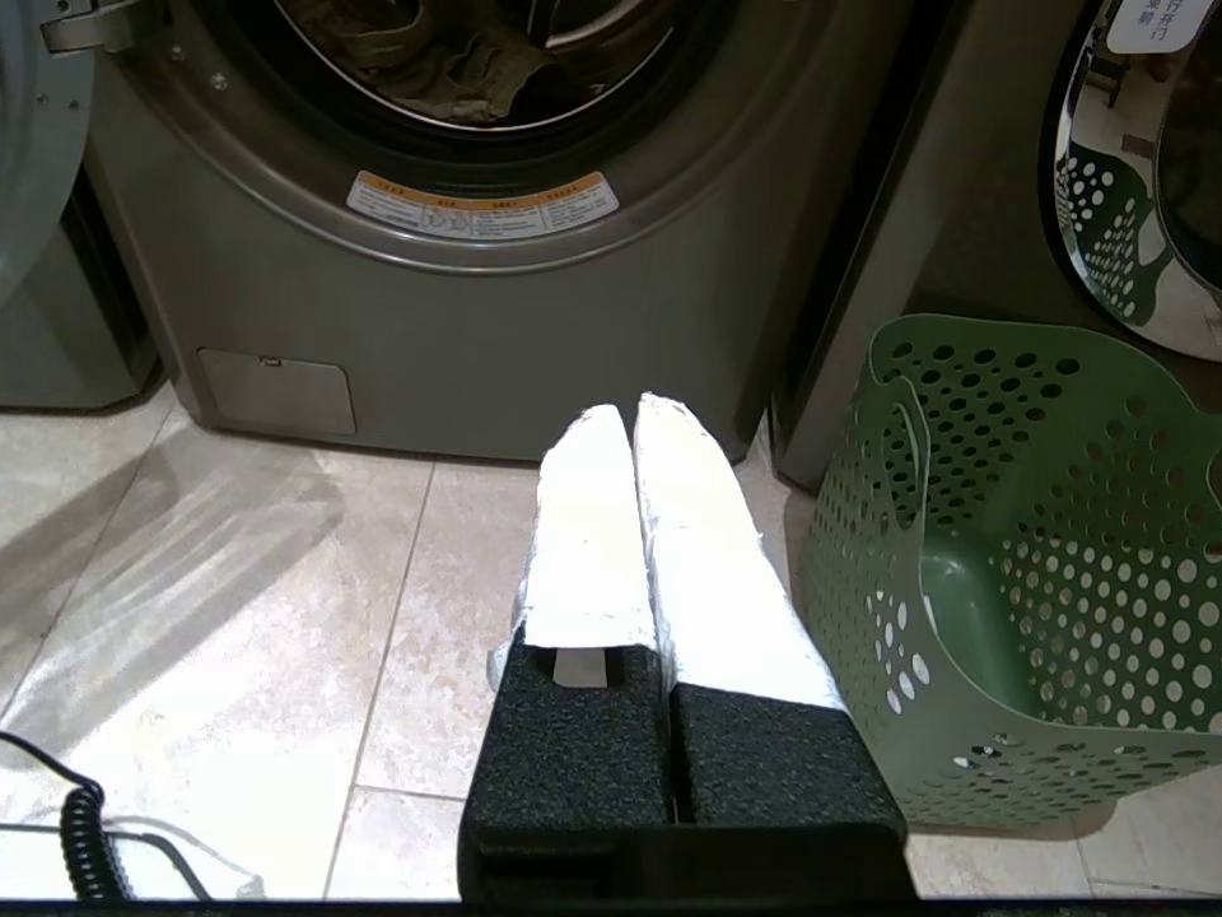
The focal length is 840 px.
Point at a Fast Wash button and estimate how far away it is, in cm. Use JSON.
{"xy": [561, 208], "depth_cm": 71.1}
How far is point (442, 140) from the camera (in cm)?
69.7
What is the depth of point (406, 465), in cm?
98.3
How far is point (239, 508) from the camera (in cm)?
93.3
